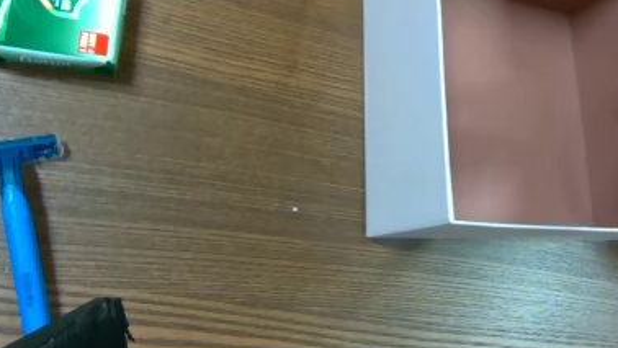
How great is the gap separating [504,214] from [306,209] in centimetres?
14.0

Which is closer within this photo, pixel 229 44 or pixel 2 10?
pixel 2 10

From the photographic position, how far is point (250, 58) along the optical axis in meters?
0.315

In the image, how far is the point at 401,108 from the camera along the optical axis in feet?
0.926

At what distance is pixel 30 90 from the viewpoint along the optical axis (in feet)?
0.909

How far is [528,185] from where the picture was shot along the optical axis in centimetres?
36.2

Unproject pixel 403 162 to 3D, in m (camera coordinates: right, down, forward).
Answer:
(0.050, -0.006, 0.276)

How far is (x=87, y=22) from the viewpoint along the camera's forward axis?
264mm

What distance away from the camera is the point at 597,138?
0.373 metres

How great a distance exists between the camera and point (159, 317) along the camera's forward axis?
0.277 m

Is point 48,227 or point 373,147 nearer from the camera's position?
point 48,227

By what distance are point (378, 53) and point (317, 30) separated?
0.142 ft

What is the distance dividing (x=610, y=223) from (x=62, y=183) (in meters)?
0.345

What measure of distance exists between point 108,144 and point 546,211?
0.935 ft

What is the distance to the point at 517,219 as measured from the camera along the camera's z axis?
0.353 metres

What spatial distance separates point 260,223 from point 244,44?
0.104 metres

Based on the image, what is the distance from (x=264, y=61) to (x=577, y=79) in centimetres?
25.4

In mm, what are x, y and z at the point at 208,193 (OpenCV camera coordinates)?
(-52, 10, 295)

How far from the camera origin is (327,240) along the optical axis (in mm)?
310

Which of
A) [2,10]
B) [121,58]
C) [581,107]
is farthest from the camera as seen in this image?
[581,107]

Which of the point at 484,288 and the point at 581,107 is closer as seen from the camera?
the point at 484,288

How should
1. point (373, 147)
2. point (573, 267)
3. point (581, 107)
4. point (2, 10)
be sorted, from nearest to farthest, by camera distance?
1. point (2, 10)
2. point (373, 147)
3. point (573, 267)
4. point (581, 107)

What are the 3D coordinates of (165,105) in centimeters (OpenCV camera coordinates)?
(-7.5, -3.7, 29.6)
